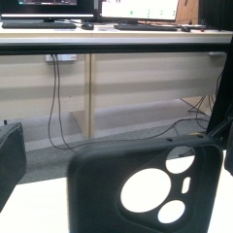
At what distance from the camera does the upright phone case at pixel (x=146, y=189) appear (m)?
0.31 m
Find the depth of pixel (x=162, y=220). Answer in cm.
12 cm
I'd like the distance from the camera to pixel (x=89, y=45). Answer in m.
0.85 m
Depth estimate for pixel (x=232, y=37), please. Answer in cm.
115 cm
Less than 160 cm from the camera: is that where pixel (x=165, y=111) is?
No
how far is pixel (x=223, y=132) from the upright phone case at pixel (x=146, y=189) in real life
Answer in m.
1.33 m
